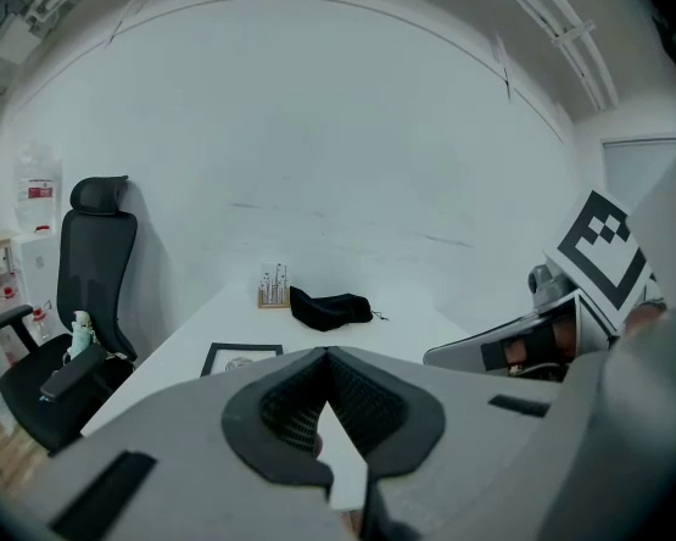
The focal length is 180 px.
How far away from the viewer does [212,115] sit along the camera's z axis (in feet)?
1.488

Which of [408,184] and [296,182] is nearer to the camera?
[296,182]

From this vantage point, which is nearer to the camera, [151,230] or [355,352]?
[355,352]

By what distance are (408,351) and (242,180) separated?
754 mm

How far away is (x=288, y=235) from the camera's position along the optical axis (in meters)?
0.624

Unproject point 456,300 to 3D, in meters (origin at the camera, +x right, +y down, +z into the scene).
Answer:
(0.578, 0.150, 0.827)

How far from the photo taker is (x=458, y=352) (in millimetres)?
125

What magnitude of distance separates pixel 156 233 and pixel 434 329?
1.123 meters

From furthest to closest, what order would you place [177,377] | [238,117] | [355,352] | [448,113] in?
[448,113]
[238,117]
[177,377]
[355,352]

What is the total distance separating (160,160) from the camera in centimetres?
45.2

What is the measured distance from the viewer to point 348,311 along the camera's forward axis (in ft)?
1.801

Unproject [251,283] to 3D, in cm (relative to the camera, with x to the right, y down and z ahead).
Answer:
(-32.1, 5.1, 63.9)

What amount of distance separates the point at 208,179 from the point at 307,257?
0.467 metres

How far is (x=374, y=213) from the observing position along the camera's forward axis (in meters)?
0.660

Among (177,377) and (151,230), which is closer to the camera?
(177,377)

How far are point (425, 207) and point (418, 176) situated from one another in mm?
130

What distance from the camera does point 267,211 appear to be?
0.591m

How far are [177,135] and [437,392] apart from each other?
3.066 ft

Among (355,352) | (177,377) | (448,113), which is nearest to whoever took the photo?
(355,352)

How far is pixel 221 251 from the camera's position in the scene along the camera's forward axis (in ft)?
1.943

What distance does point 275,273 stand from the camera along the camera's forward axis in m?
0.579

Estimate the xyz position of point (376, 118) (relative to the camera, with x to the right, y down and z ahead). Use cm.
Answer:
(16.0, -57.3, 56.8)

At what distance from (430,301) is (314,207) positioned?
0.645 metres
